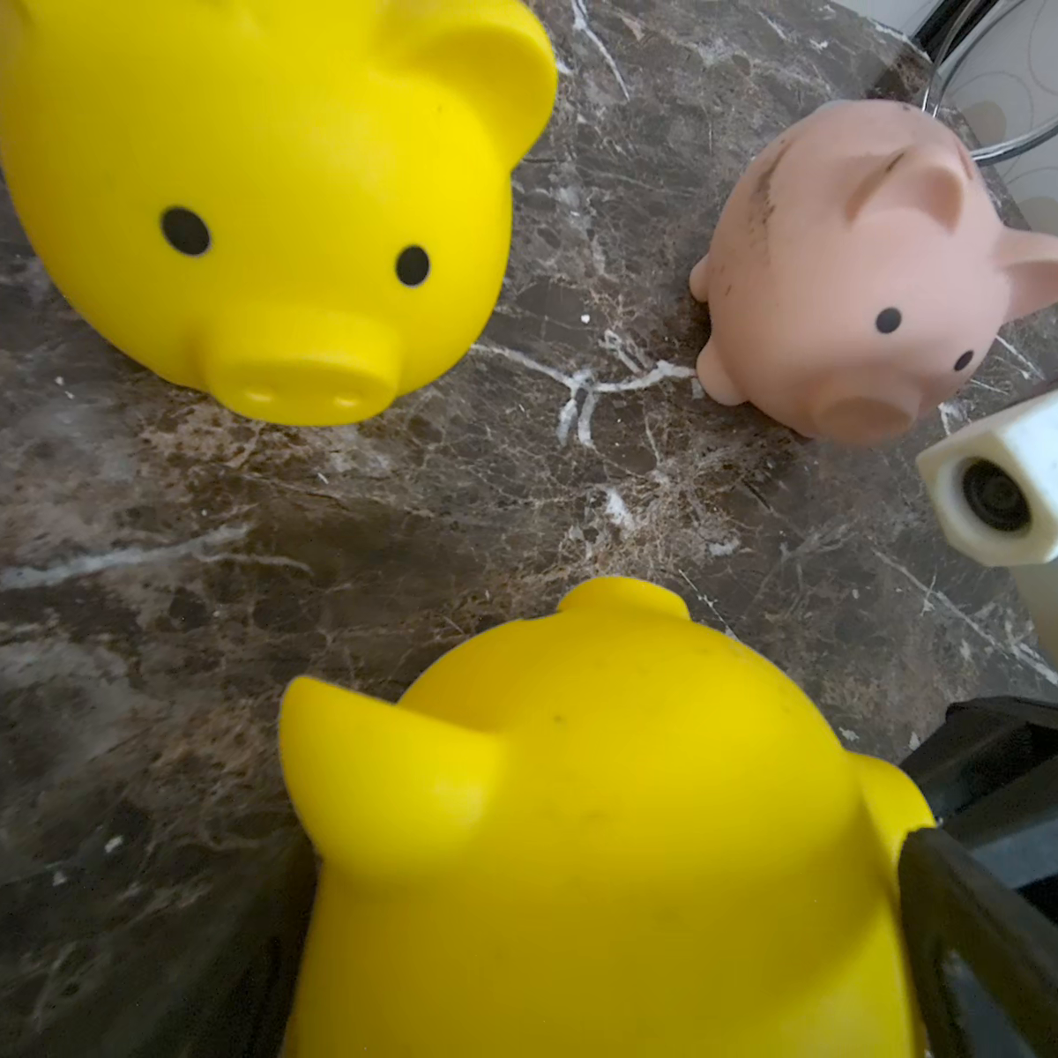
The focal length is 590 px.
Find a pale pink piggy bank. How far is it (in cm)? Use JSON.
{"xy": [864, 273], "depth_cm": 18.5}
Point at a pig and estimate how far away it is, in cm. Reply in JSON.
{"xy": [258, 160], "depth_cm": 9.6}
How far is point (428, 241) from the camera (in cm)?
11.6
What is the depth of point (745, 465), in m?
0.250
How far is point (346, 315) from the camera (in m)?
0.115
